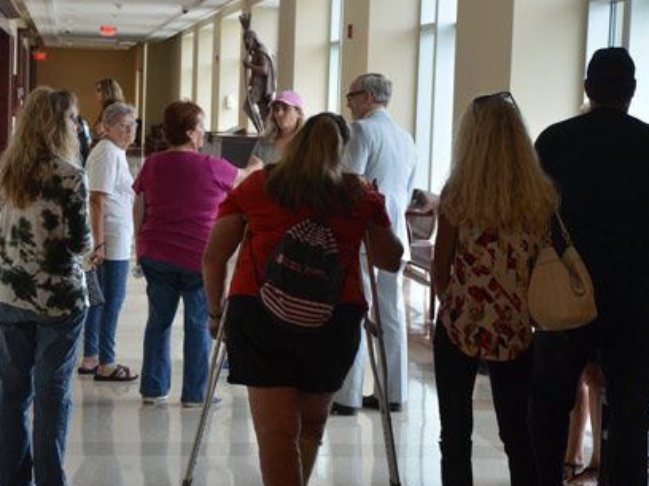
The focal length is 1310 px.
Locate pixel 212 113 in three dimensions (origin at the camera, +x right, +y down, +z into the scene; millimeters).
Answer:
(-2122, -2453, 24721)

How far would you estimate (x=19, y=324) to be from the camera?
184 inches

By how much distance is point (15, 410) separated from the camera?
475 centimetres

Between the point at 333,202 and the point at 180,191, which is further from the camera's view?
the point at 180,191

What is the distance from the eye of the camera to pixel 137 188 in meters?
6.32

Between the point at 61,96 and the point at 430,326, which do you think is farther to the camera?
the point at 430,326

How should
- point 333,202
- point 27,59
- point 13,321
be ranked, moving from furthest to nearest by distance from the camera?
point 27,59, point 13,321, point 333,202

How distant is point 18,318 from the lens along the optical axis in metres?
4.63

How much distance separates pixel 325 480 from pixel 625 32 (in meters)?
3.68

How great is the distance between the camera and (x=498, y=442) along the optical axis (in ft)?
20.1

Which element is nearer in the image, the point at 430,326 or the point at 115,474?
the point at 115,474

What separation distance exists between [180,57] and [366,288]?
88.2ft

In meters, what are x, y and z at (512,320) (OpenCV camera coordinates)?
(0.58, 0.24, 4.04)

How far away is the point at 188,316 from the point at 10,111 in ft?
42.8

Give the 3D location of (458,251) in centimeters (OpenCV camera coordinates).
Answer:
(42, 3, 413)

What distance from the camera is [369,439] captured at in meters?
6.08

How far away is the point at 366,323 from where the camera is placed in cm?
450

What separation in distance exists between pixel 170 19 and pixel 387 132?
69.3ft

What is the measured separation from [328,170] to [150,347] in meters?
2.77

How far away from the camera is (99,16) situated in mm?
27023

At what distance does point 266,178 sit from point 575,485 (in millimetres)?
2131

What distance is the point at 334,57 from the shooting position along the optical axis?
1663cm

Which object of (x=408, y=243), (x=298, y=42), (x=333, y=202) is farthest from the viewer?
(x=298, y=42)
